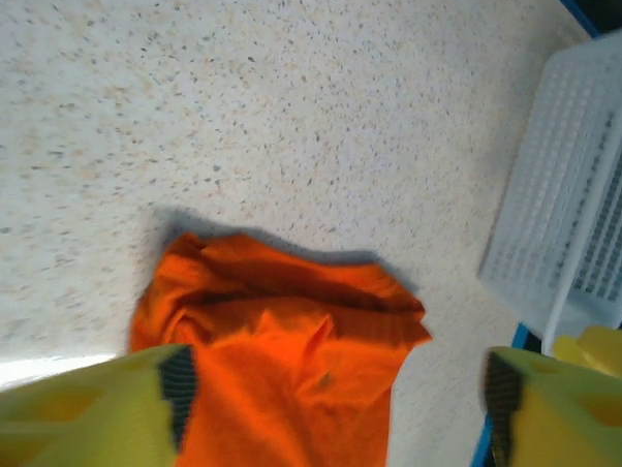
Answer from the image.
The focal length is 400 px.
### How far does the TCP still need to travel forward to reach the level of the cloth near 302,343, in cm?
15.2 centimeters in the pointing direction.

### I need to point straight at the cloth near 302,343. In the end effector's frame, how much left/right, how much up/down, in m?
It's 0.025 meters left and 0.142 meters down in the gripper's frame.

